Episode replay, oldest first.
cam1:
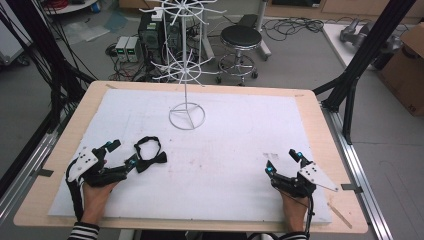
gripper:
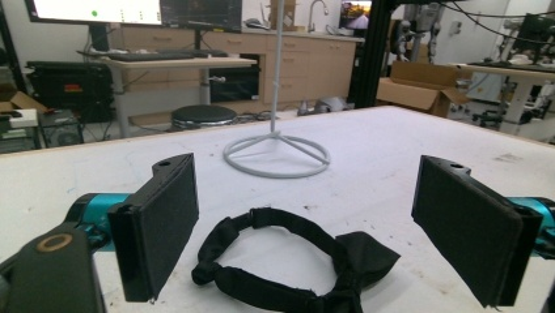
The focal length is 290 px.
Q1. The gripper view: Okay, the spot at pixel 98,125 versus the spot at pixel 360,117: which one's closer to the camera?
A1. the spot at pixel 360,117

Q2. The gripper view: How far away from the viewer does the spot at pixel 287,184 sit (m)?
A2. Maybe 0.30 m.

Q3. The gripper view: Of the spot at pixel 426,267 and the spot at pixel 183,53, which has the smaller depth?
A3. Looks like the spot at pixel 426,267.

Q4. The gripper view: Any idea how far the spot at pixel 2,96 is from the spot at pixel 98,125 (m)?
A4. Somewhere around 0.56 m.

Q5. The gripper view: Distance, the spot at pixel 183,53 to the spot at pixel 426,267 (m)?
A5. 1.68 m or so.

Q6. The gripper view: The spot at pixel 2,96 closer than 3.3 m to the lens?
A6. yes

